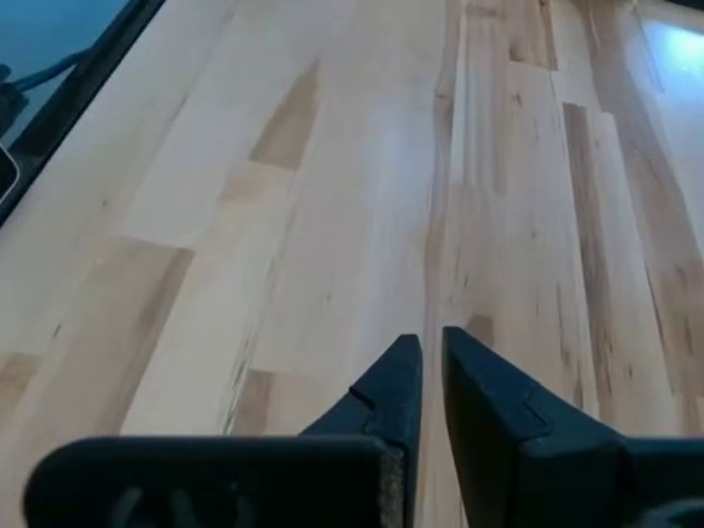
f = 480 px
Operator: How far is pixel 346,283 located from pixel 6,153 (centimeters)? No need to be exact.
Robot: ~18 centimeters
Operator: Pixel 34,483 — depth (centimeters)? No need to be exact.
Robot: ~4 centimeters
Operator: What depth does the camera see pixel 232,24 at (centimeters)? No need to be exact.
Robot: ~36 centimeters
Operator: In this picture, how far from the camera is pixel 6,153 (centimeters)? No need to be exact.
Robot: ~24 centimeters
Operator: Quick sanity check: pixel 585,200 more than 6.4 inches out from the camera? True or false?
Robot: true
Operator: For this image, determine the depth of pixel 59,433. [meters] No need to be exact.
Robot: ~0.20 meters
